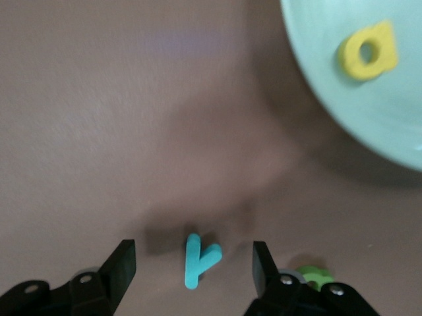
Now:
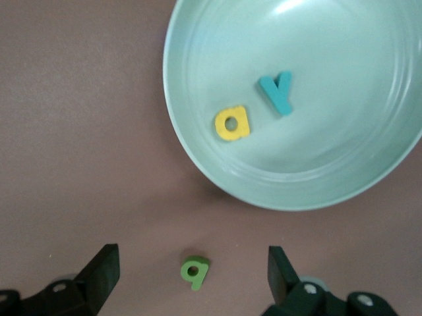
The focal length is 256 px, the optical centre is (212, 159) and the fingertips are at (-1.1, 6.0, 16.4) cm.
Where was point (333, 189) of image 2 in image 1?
out of view
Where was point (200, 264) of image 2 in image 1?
[322, 277]
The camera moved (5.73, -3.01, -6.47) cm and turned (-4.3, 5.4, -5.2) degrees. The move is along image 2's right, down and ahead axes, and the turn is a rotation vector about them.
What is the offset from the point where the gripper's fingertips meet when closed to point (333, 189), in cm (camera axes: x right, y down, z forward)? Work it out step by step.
Same point in image 1: out of view, so can't triangulate
Estimated depth ~ 20.6 cm
Right of the camera = (x - centre x) * depth / focal length = (333 - 212) * 20.6 / 256 = 9.7 cm
Down from the camera = (y - centre y) * depth / focal length = (189 - 159) * 20.6 / 256 = 2.4 cm
Offset = (right, down, depth) - fingertips = (9.7, 2.4, 20.6) - (-1.1, 6.0, 16.4) = (10.8, -3.6, 4.2) cm
Between the fingers? no
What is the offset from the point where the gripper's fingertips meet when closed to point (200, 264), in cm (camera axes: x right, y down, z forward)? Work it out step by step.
Same point in image 1: (322, 277)
Lens distortion: small
Without the rotation = (322, 277) rotated by (4.3, -5.4, 5.2) degrees = (282, 259)
Shift in x = 282 - 200 = 82 px
Pixels from centre = 282 - 212 = 70 px
Depth = (focal length * move right - pixels from centre * move ahead) / shift = (256 * 5.73 - 70 * (-6.47)) / 82 = (1466.88 - (-452.9)) / 82 = 1919.78 / 82 = 23.4 cm
Right of the camera = (x - centre x) * depth / focal length = (200 - 212) * 23.4 / 256 = -1.1 cm
Down from the camera = (y - centre y) * depth / focal length = (264 - 159) * 23.4 / 256 = 9.6 cm
Offset = (right, down, depth) - fingertips = (-1.1, 9.6, 23.4) - (-1.1, 6.0, 16.4) = (0.0, 3.6, 7.0) cm
Between the fingers? no
